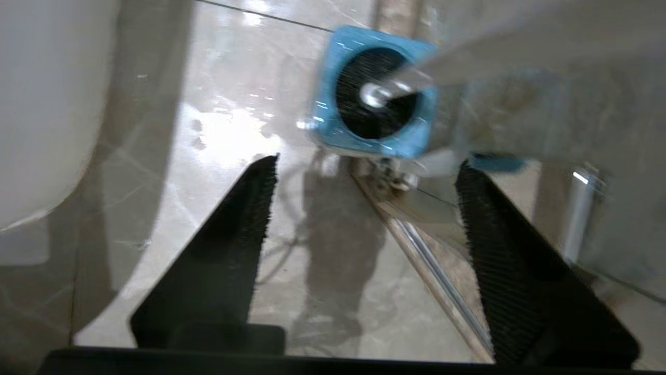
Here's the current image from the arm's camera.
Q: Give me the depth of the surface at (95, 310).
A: 45.6 centimeters
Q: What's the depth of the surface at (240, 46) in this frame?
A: 42.9 centimeters
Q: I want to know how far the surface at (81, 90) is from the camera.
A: 37.9 centimeters
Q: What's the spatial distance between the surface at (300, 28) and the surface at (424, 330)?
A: 48.3 centimeters
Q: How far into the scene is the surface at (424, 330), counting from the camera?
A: 53.4 centimeters
